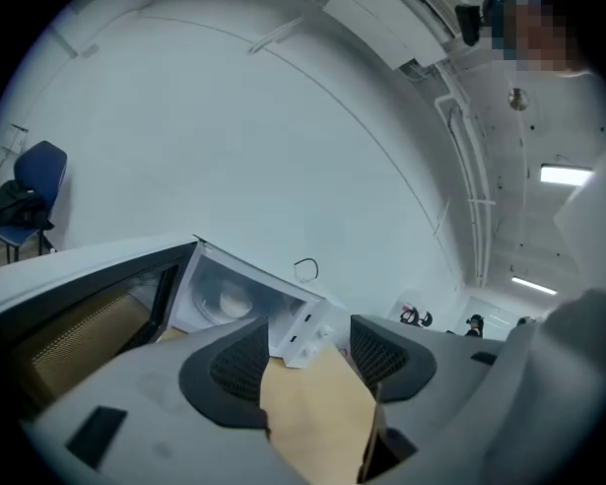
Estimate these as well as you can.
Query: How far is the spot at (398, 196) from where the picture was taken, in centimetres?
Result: 115.5 cm
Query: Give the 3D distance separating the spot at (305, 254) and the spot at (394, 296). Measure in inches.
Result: 46.1 in
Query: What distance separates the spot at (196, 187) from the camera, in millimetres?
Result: 645 mm
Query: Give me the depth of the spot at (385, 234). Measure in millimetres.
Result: 1164 mm
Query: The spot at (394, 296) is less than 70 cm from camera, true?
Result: no
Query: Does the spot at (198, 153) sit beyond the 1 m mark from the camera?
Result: no
